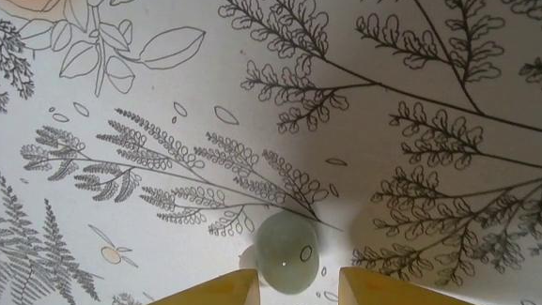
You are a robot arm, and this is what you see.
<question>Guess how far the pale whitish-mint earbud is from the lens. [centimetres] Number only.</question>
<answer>9.1</answer>
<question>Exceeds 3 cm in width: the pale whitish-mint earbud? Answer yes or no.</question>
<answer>No</answer>
